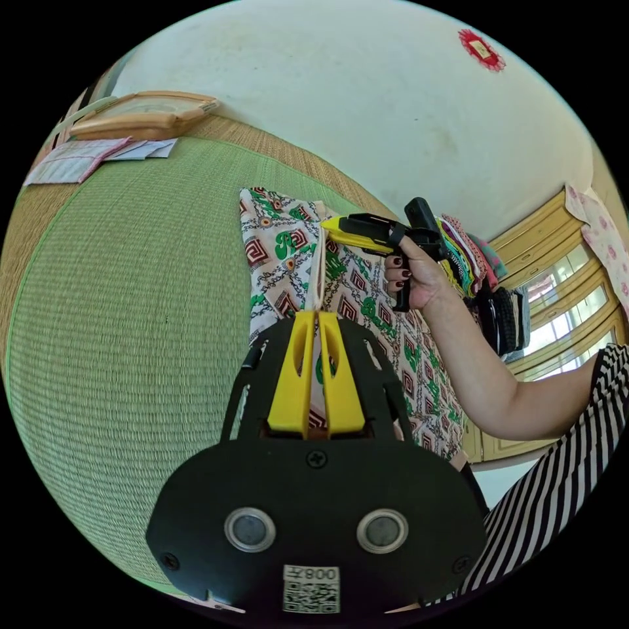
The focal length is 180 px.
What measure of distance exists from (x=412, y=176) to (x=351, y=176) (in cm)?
42.1

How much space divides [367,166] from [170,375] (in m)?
1.211

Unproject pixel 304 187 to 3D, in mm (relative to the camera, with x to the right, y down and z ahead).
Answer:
(-37, -399, 469)

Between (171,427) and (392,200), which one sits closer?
(171,427)

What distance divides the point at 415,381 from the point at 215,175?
0.660 meters

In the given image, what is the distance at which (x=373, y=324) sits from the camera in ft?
1.276

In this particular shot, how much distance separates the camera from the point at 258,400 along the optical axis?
0.069 meters

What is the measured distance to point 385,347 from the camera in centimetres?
38.2

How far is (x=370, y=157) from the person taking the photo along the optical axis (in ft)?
2.459

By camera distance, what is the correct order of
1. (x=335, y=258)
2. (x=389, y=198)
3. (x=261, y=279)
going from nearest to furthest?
(x=261, y=279) → (x=335, y=258) → (x=389, y=198)

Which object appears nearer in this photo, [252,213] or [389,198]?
[252,213]

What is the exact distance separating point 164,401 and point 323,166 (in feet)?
3.221

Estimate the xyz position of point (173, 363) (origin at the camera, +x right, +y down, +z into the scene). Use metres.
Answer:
(-0.149, 0.046, 0.154)

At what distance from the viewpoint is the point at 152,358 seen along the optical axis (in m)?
0.142

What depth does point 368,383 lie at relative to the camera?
7.7 cm

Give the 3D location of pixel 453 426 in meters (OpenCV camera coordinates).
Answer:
(0.423, 0.329, 0.420)

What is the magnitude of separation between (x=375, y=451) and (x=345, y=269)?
0.393 meters

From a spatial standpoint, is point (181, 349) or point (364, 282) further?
point (364, 282)

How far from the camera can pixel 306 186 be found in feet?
1.575

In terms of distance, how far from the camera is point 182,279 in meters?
0.191

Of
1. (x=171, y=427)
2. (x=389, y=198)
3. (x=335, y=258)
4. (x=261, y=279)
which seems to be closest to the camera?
(x=171, y=427)

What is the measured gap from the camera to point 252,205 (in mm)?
300

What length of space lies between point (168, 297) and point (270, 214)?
24.6cm
